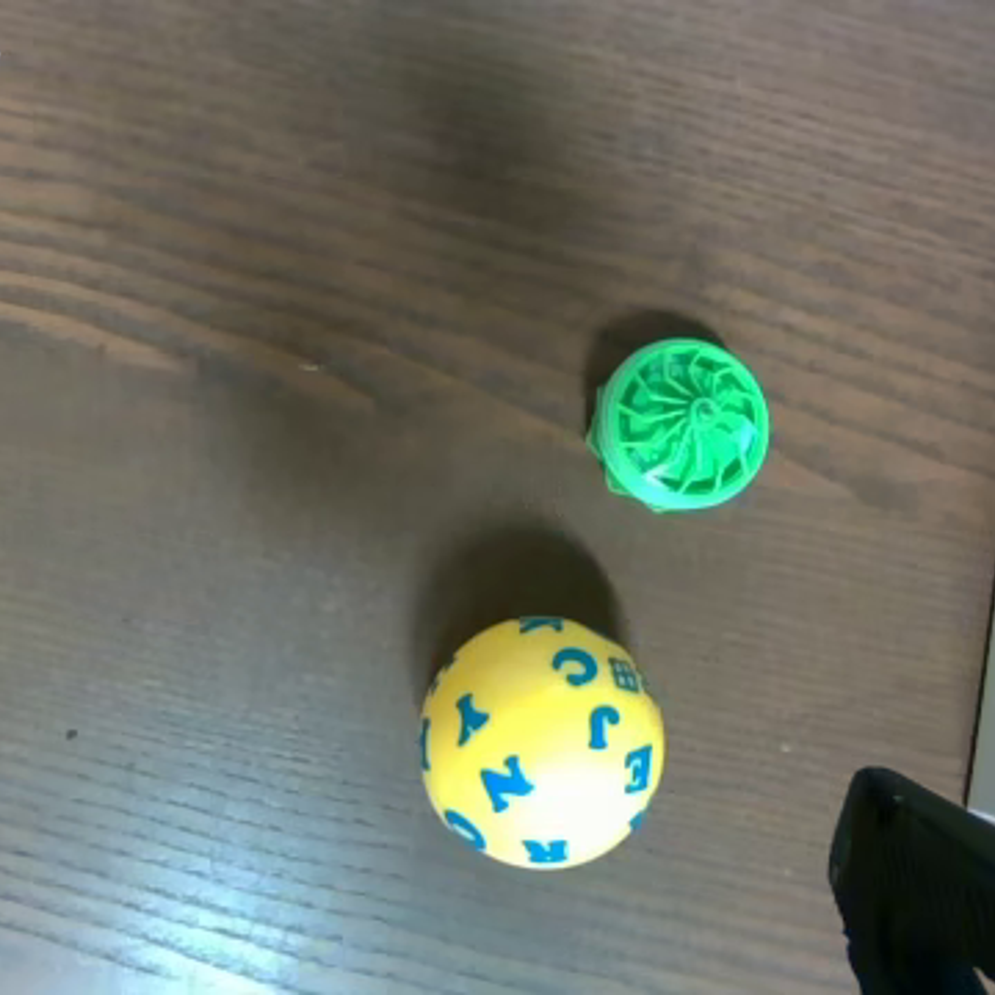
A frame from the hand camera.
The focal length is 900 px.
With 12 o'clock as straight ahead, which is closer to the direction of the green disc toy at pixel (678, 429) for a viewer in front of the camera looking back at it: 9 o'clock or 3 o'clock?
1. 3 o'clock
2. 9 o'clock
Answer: 2. 9 o'clock
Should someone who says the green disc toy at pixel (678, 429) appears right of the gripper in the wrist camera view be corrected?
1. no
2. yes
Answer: 1. no
